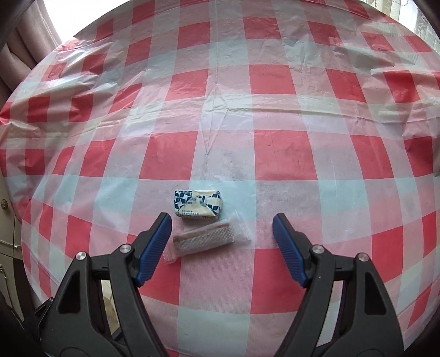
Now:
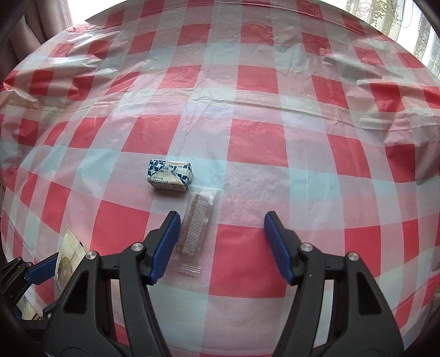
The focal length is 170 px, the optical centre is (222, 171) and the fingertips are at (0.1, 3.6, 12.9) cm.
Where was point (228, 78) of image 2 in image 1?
[240, 81]
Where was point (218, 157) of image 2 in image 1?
[245, 177]
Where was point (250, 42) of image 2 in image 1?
[256, 37]
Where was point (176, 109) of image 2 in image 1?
[191, 124]
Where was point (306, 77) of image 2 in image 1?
[321, 72]
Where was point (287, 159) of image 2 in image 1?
[316, 170]
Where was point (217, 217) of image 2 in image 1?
[252, 242]
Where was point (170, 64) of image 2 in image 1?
[174, 71]
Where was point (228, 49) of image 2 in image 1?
[234, 48]
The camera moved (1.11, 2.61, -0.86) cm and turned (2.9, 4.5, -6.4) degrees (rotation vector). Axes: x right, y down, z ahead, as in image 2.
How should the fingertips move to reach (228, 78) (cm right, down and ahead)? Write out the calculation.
Match in image 1: (240, 81)
Lens distortion: too large to triangulate
Depth by eye ~ 20.7 cm
Right of the camera ~ 0.8 cm
Down from the camera ~ -12.7 cm
Offset = (right, down, depth) - fingertips = (0.8, -12.7, 20.7) - (0.1, 3.6, 12.9) = (0.7, -16.3, 7.8) cm
Between the fingers? no
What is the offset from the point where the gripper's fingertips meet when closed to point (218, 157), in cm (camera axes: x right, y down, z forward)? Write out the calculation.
Match in image 1: (245, 177)
Lens distortion: small
Corrected for the turn = (245, 177) rotated by (-2.9, -4.5, 6.4) degrees = (230, 187)
Shift in y = 187 - 157 = 30 px
Pixels from centre = 187 - 171 = 16 px
Depth = (focal length * move down - pixels from centre * move ahead) / shift = (170 * 2.61 - 16 * (-0.86)) / 30 = (443.7 - (-13.76)) / 30 = 457.46 / 30 = 15.2 cm
Right of the camera = (x - centre x) * depth / focal length = (218 - 222) * 15.2 / 170 = -0.4 cm
Down from the camera = (y - centre y) * depth / focal length = (157 - 171) * 15.2 / 170 = -1.3 cm
Offset = (right, down, depth) - fingertips = (-0.4, -1.3, 15.2) - (0.1, 3.6, 12.9) = (-0.5, -4.9, 2.3) cm
Between the fingers? no
